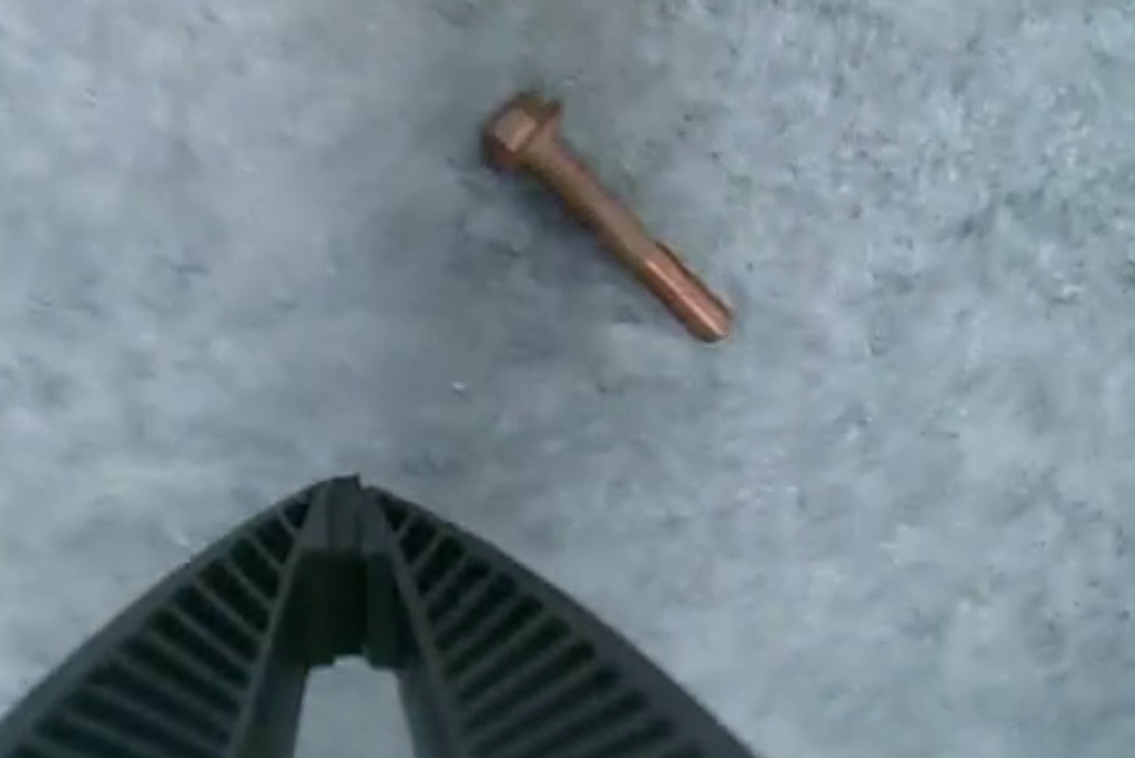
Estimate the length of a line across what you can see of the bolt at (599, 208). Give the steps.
True span ~ 7.6 cm
Edge pixels: (499, 108), (727, 336)
Apparent span = sqrt((727 - 499)**2 + (336 - 108)**2) = 322 px
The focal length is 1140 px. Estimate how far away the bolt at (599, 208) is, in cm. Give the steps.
Depth = focal length * true span / apparent span = 1140 * 7.6 / 322 = 26.9 cm
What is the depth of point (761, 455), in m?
0.28
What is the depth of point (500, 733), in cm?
9.3
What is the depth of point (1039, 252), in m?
0.30
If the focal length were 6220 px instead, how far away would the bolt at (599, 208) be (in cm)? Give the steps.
Depth = focal length * true span / apparent span = 6220 * 7.6 / 322 = 146.8 cm
